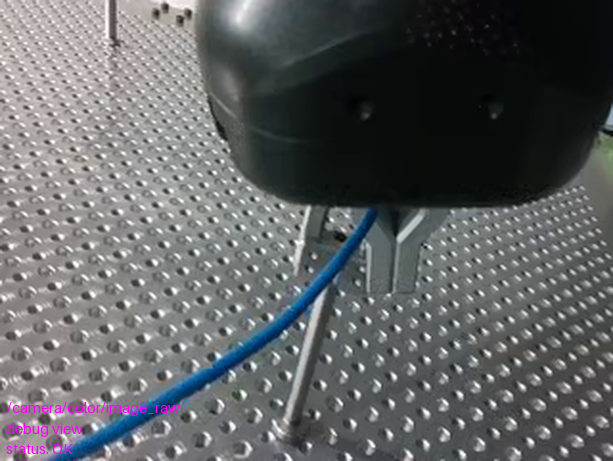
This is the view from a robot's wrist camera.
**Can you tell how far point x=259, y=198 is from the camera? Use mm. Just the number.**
458

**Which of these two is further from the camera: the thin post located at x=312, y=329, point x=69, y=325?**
point x=69, y=325

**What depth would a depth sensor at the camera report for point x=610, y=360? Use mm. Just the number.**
386

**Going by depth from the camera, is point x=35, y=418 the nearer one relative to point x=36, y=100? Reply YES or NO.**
YES

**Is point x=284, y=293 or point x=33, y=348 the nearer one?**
point x=33, y=348

